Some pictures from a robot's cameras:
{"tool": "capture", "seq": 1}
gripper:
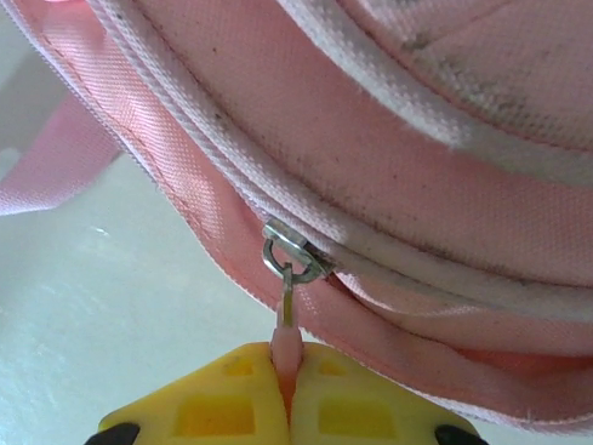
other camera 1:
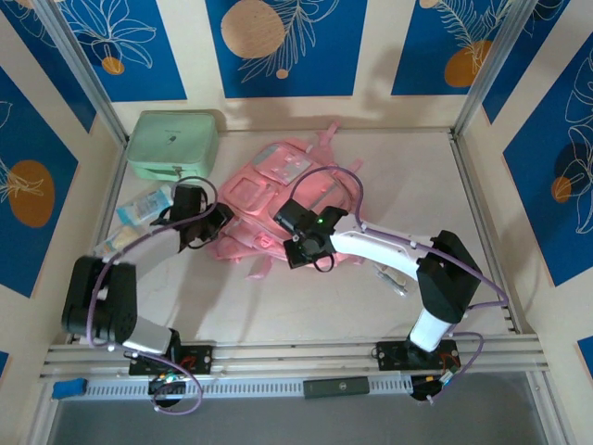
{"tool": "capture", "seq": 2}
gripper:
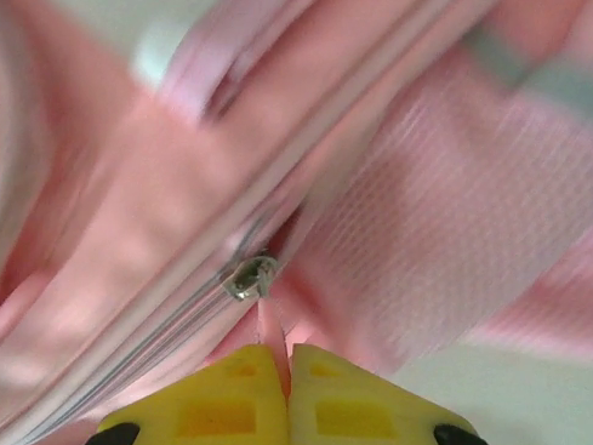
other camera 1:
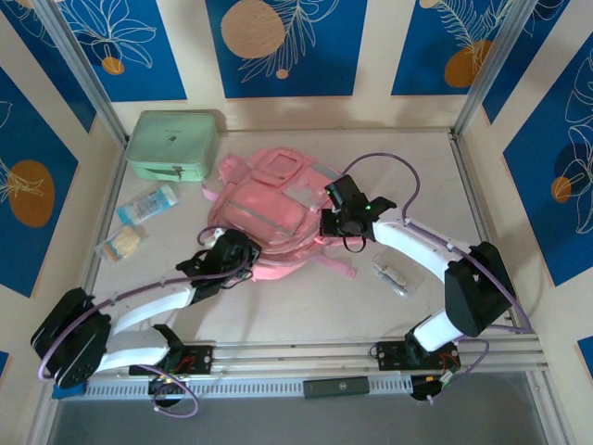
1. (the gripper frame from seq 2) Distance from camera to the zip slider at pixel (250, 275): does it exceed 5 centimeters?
Yes
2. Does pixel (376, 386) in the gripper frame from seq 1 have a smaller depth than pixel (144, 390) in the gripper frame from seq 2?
Yes
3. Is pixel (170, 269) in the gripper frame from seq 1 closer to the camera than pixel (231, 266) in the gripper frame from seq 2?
No
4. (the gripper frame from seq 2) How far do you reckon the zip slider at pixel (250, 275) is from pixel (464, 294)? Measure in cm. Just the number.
5.6
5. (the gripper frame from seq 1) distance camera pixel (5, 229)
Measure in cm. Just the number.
18.4
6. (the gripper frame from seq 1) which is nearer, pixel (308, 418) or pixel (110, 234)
pixel (308, 418)
